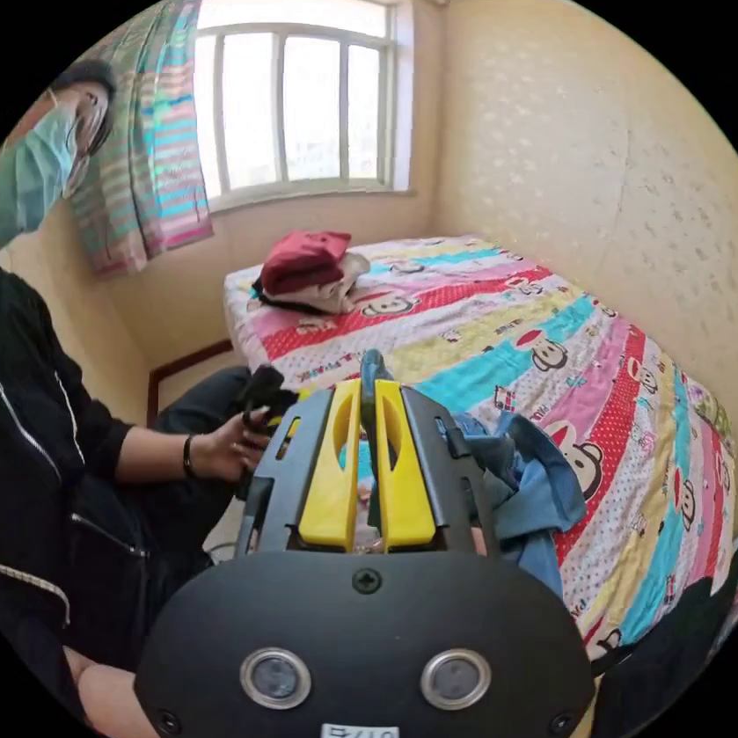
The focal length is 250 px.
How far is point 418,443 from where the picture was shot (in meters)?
0.083

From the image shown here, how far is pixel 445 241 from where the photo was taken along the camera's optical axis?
1.523 meters

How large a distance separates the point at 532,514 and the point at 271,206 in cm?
180.2

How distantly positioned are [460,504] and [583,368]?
0.913 m

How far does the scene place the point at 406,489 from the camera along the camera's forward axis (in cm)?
6.8

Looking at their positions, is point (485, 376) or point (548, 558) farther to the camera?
point (485, 376)

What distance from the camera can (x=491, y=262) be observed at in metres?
1.309

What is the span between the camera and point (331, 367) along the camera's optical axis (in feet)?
1.904

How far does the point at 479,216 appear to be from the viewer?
5.325 ft

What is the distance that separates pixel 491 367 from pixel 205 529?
77.9 centimetres

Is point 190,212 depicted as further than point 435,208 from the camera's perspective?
No

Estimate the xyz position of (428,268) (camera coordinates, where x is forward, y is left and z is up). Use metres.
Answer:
(1.120, -0.284, 0.484)

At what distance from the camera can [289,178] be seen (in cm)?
141.2

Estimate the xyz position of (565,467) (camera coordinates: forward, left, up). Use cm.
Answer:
(35.4, -37.4, -17.7)

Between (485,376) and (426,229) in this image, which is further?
(426,229)

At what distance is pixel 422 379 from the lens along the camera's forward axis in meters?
0.571

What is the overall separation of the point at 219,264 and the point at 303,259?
104.0 centimetres

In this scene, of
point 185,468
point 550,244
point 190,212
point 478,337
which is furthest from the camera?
point 550,244

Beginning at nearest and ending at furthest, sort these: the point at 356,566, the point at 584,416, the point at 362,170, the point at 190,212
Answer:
the point at 356,566 < the point at 584,416 < the point at 190,212 < the point at 362,170

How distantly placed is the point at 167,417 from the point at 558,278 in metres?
1.962

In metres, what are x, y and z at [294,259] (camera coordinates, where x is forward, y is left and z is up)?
(0.661, 0.214, 0.320)

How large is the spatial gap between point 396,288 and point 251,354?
590mm

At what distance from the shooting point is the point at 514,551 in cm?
25.7
